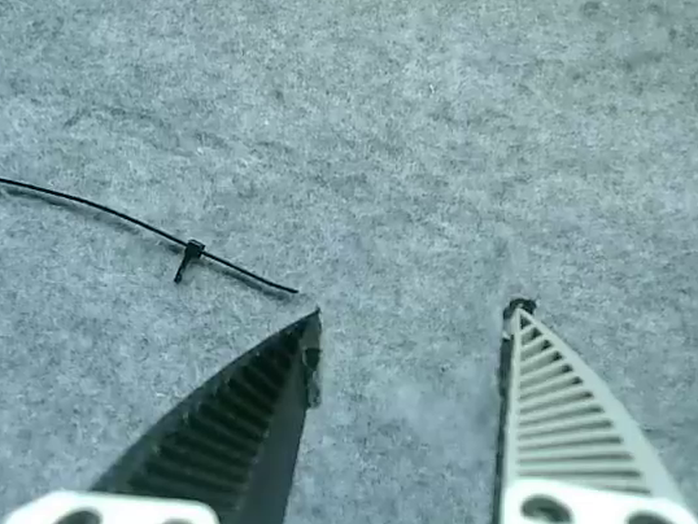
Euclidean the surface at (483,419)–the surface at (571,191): 77 millimetres
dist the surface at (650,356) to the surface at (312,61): 141 millimetres
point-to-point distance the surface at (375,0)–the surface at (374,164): 60 millimetres
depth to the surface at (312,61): 196 millimetres
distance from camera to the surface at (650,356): 176 millimetres
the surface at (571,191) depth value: 187 millimetres
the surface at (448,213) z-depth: 185 millimetres
